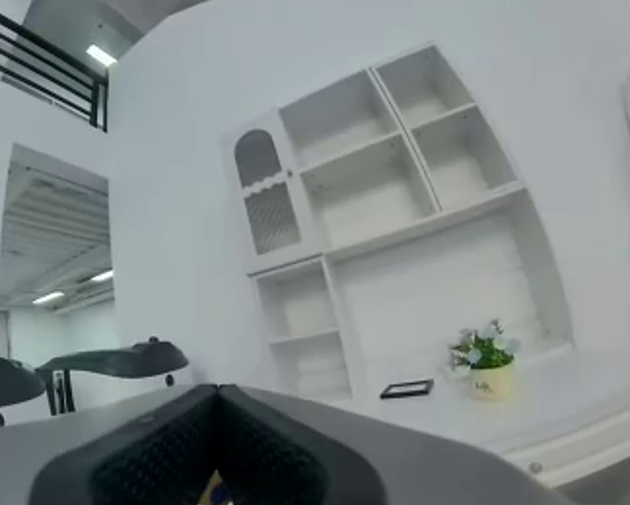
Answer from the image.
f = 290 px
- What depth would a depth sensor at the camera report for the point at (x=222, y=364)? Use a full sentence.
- In camera coordinates, the point at (x=222, y=364) has a depth of 1.34 meters.
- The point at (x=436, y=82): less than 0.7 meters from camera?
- no
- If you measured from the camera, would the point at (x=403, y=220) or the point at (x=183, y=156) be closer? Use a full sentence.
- Out of the point at (x=403, y=220) and the point at (x=183, y=156), closest to the camera is the point at (x=403, y=220).
